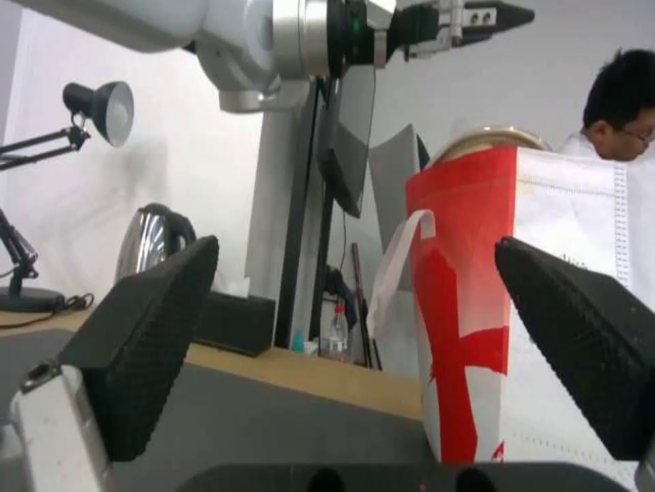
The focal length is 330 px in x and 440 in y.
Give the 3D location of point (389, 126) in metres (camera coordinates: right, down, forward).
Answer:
(0.513, -0.770, 2.795)

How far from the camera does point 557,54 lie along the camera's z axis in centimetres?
255.8

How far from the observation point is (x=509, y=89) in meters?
2.61

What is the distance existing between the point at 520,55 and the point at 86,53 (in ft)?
9.36

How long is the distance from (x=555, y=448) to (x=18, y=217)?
4.688ft

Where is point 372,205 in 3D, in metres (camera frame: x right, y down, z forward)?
(0.378, -0.279, 2.916)

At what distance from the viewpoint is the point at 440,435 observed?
1.123 ft

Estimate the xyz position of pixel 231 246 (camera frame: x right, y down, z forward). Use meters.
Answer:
(-0.274, -0.003, 0.932)

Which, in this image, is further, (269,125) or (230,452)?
(269,125)

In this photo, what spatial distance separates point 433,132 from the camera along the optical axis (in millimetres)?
2707

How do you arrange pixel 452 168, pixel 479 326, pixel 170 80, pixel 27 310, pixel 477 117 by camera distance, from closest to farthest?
1. pixel 479 326
2. pixel 452 168
3. pixel 27 310
4. pixel 170 80
5. pixel 477 117

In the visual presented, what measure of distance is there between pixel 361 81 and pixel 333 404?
84.4 centimetres

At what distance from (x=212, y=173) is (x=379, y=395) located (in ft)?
2.11

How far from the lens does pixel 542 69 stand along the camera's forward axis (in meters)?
2.57

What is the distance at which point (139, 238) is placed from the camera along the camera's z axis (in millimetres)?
818

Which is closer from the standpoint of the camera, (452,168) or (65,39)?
(452,168)

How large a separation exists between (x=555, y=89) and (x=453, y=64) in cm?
77.8

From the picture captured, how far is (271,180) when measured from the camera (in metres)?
1.03

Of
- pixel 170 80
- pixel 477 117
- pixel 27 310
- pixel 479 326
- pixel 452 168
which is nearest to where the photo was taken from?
pixel 479 326

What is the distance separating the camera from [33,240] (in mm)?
1044

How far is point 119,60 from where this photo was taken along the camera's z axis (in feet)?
3.35

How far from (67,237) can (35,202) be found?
0.15 m
